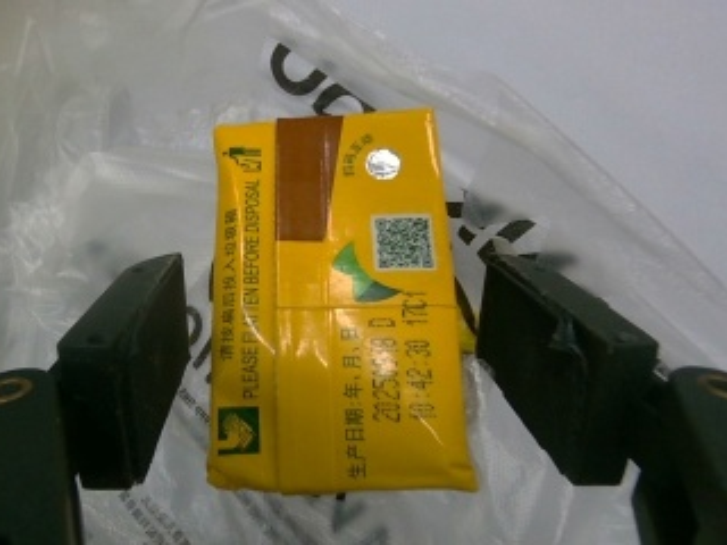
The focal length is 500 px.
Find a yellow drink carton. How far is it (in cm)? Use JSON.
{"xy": [337, 300], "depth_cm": 7.7}
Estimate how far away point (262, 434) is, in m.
0.074
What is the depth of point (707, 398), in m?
0.062
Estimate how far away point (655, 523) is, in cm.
6.4
